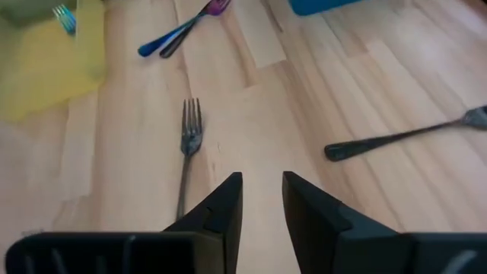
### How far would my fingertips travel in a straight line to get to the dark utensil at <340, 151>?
0.167 m

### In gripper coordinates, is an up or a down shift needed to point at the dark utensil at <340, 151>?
down

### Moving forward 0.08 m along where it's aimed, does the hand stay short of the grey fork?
yes

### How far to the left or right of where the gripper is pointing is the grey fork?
left by 0.070 m

